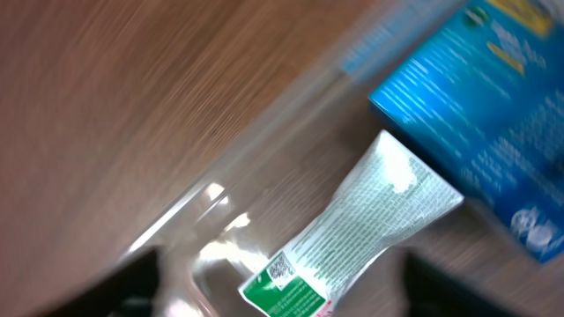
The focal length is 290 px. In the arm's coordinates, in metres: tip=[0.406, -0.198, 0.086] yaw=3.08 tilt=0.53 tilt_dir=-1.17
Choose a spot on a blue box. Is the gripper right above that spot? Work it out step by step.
Blue box: pixel (471, 97)
Spot straight below the gripper: (310, 220)
Gap right in the picture ≈ 0.076 m
Gap up in the picture ≈ 0.065 m
Picture right, in the arm's axes = (cos(yaw), sin(yaw)) = (cos(3.08), sin(3.08)) = (-0.998, 0.062)
Picture up, in the arm's axes = (-sin(yaw), cos(yaw)) = (-0.062, -0.998)
Move = gap right × picture right + gap up × picture up = 0.076 × (-0.998, 0.062) + 0.065 × (-0.062, -0.998) = (-0.080, -0.060) m
Goal = tip + move = (0.406, -0.198) + (-0.080, -0.060) = (0.326, -0.258) m
Distance to move = √((-0.080)² + (-0.060)²) = 0.100 m
Lined up (within 0.02 m)? 0.100 ≥ 0.02, so no
